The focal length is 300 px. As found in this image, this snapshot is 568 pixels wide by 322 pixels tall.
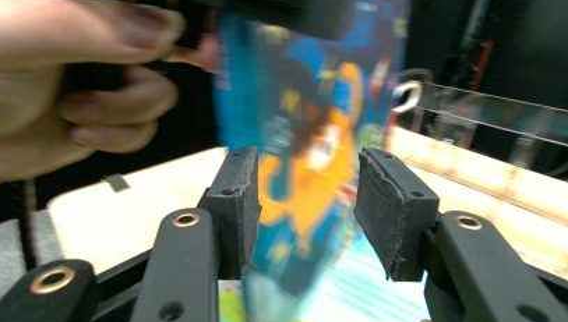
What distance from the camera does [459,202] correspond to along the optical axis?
398mm

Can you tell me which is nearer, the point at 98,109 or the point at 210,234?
the point at 210,234

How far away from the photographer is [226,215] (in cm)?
7.6

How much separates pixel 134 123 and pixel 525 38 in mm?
2005

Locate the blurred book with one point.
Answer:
(303, 120)

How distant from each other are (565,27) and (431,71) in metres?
0.557

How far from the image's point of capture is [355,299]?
0.226m

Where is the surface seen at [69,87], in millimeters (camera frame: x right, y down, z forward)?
(-99, -34, 138)

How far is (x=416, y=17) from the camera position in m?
1.443

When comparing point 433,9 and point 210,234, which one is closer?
point 210,234

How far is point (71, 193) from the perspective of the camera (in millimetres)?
402

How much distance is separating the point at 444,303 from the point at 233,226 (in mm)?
50

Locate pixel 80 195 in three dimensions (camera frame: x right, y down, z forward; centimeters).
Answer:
(-26.9, 4.6, 39.8)

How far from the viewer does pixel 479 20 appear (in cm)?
170.2

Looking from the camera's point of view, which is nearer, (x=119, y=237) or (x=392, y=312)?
(x=392, y=312)

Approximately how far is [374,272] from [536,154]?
166.9 cm

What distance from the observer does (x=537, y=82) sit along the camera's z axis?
1454 mm

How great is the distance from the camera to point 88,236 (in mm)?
330
